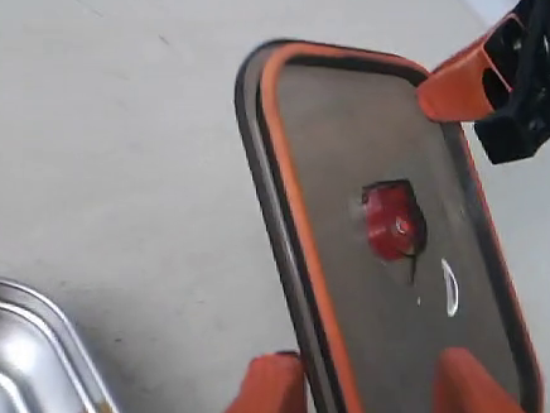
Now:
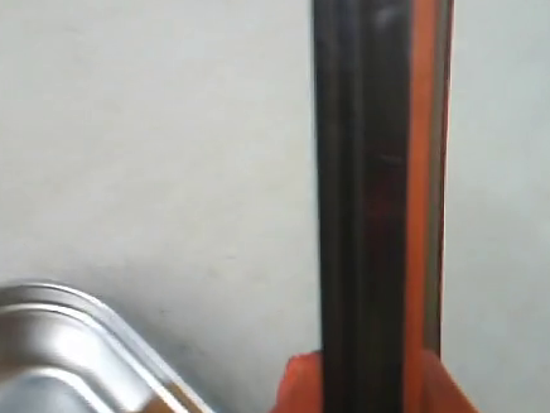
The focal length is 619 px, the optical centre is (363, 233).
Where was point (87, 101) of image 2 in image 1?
[104, 133]
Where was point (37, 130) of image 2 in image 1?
[50, 149]
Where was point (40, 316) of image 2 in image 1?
[1, 315]
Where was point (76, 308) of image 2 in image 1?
[36, 313]
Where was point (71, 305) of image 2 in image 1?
[32, 309]
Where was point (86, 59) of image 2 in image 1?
[114, 97]
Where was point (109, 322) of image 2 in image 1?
[62, 333]
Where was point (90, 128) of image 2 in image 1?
[99, 157]
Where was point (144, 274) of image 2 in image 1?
[110, 300]
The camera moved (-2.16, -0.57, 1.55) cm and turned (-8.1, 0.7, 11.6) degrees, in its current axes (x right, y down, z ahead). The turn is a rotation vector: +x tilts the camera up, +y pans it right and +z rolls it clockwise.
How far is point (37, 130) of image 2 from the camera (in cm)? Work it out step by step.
Match in image 1: (50, 149)
Lens distortion: small
With the camera's turn undone = (50, 149) rotated by (8.1, -0.7, -11.6) degrees = (14, 126)
Disparity in x = 14 - 37 = -23 px
Pixels from centre = 14 - 363 = -349 px
Depth = (focal length * move right - pixels from centre * move ahead) / disparity = (619 * (-2.16) - (-349) * 1.55) / (-23) = (-1337.04 - (-540.95)) / (-23) = -796.09 / (-23) = 34.6 cm
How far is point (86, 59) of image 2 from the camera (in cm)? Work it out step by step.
Match in image 1: (114, 97)
Lens distortion: small
With the camera's turn undone = (114, 97) rotated by (8.1, -0.7, -11.6) degrees = (64, 58)
Disparity in x = 64 - 86 = -22 px
Pixels from centre = 64 - 363 = -299 px
Depth = (focal length * move right - pixels from centre * move ahead) / disparity = (619 * (-2.16) - (-299) * 1.55) / (-22) = (-1337.04 - (-463.45)) / (-22) = -873.59 / (-22) = 39.7 cm
